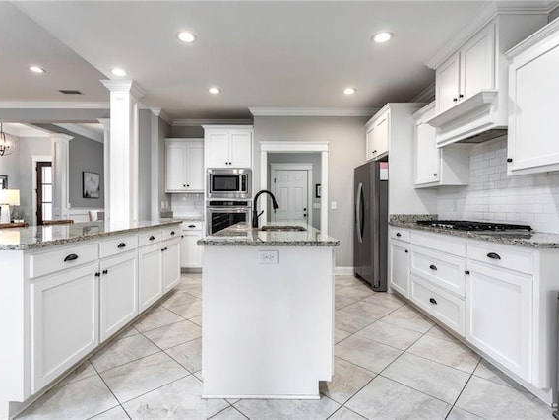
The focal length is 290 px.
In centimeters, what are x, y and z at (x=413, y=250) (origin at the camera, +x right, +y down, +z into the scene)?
(134, 41, 296)

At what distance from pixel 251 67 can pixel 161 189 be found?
100 inches

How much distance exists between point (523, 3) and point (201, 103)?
11.2ft

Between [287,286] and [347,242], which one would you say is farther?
[347,242]

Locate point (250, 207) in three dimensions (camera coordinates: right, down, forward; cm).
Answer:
(-44, -4, 441)

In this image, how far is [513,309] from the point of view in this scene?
172cm

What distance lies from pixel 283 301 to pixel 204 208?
3.44 meters

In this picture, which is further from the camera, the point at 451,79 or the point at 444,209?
the point at 444,209

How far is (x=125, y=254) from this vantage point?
227 centimetres

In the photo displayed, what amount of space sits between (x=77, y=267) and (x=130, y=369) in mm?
739

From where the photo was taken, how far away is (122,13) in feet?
6.91

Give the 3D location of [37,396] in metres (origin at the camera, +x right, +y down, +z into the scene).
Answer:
(-1.29, 1.00, 1.53)

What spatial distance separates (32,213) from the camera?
6.86 meters

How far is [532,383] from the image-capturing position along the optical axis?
5.18ft

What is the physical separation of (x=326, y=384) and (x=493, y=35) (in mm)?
2673

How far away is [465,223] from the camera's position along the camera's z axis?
2.63 metres

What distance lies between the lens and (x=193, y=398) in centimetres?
157

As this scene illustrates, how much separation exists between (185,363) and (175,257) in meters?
1.64

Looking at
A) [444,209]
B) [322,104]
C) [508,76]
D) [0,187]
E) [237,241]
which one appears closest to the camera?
[237,241]

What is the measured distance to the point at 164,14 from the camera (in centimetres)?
212

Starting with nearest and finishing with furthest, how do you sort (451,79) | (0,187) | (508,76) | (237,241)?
(237,241)
(508,76)
(451,79)
(0,187)

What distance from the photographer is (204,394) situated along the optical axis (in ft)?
5.14
